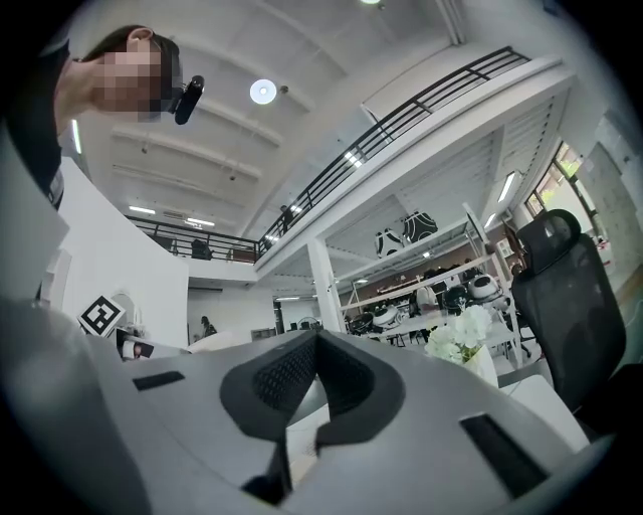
distance from camera to the surface at (418, 221)? (in metres) Digits only. 1.55
how far away is the surface at (409, 185) from the camera in this shot
(in metres) Digits only. 2.02
In this picture, how far from the camera is the surface at (448, 218)? (in metres) Digits only. 3.00
Estimate how far from the lens the surface at (275, 191) is. (in metres) Digits only. 4.43
Farther one, the surface at (246, 262) or the surface at (396, 203)? surface at (246, 262)
how far apart the surface at (246, 262) and the surface at (418, 221)
(in metres) Digits only. 4.43
Could you estimate how far the surface at (290, 168) is from the camera? (in metres) Digits only. 3.78
Checking: how far is the surface at (448, 218) from the surface at (290, 168)? (in metres) Digits only. 4.29
